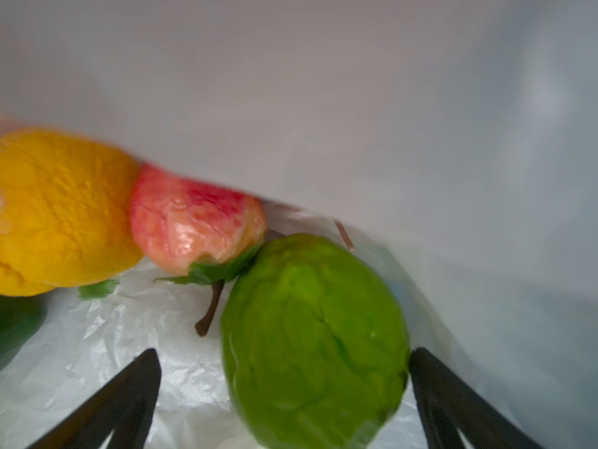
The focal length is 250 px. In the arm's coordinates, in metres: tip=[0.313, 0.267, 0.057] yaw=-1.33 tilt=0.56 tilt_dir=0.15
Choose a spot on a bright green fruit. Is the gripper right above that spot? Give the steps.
Bright green fruit: pixel (314, 338)
Where the gripper would land: (287, 364)
Offset right in the image ≈ 0.007 m
Offset up in the image ≈ 0.014 m
Image right, in the arm's axes = (cos(yaw), sin(yaw)) = (cos(-1.33), sin(-1.33)) = (0.238, -0.971)
Image up, in the arm's axes = (-sin(yaw), cos(yaw)) = (0.971, 0.238)
Move = offset right × image right + offset up × image up = 0.007 × (0.238, -0.971) + 0.014 × (0.971, 0.238) = (0.015, -0.003) m
Goal = tip + move = (0.313, 0.267) + (0.015, -0.003) = (0.328, 0.264) m
Distance to move = √(0.015² + (-0.003)²) = 0.015 m
Lined up (within 0.02 m)? 0.015 < 0.02, so yes
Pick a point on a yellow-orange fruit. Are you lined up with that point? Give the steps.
Yellow-orange fruit: pixel (35, 210)
Where the gripper would land: (287, 364)
Offset right in the image ≈ -0.085 m
Offset up in the image ≈ 0.052 m
Image right, in the arm's axes = (cos(yaw), sin(yaw)) = (cos(-1.33), sin(-1.33)) = (0.238, -0.971)
Image up, in the arm's axes = (-sin(yaw), cos(yaw)) = (0.971, 0.238)
Move = offset right × image right + offset up × image up = -0.085 × (0.238, -0.971) + 0.052 × (0.971, 0.238) = (0.030, 0.095) m
Goal = tip + move = (0.313, 0.267) + (0.030, 0.095) = (0.343, 0.362) m
Distance to move = √(0.030² + 0.095²) = 0.100 m
Lined up (within 0.02 m)? 0.100 ≥ 0.02, so no
